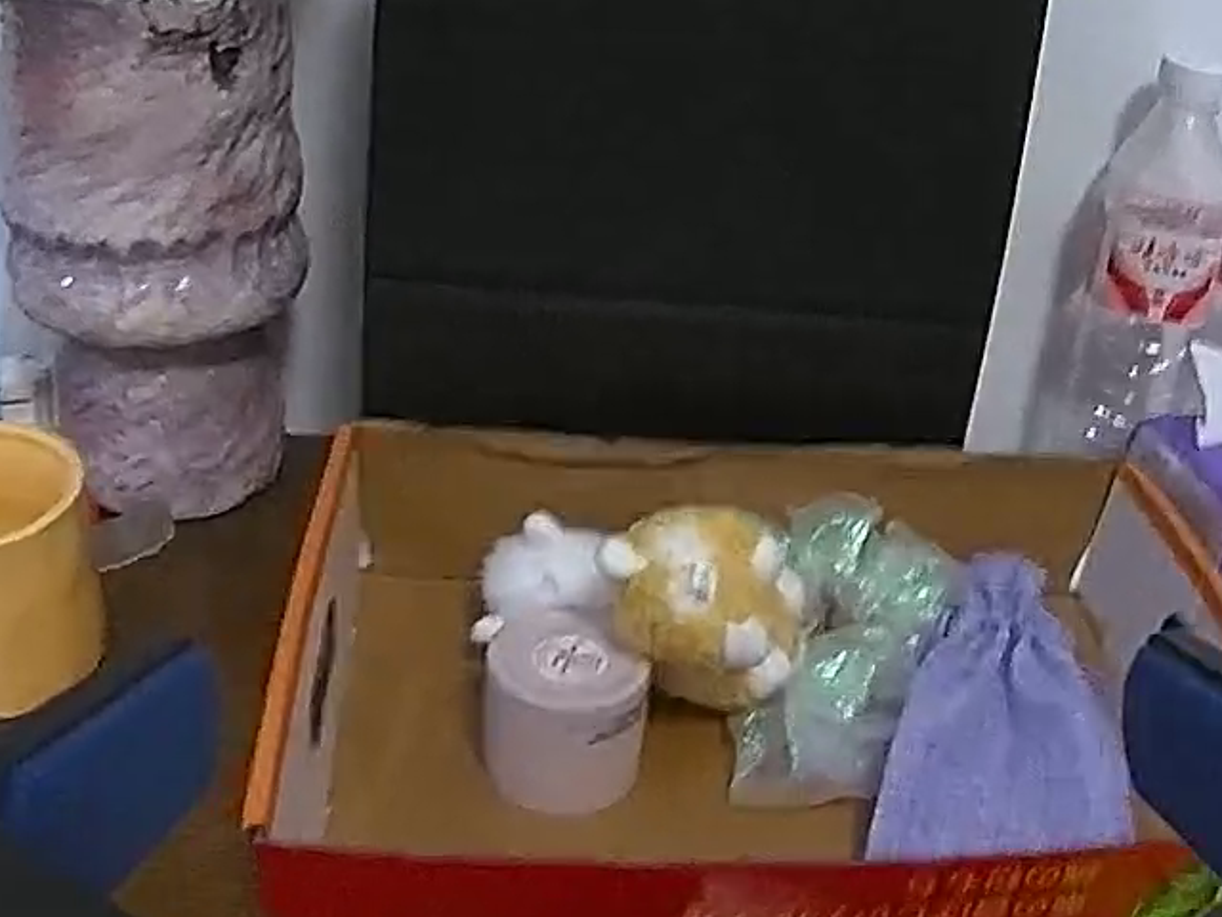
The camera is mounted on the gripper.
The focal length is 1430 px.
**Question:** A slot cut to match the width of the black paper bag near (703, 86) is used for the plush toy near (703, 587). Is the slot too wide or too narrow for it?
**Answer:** too wide

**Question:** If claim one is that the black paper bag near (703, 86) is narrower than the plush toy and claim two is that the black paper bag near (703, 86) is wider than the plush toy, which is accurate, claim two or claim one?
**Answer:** claim two

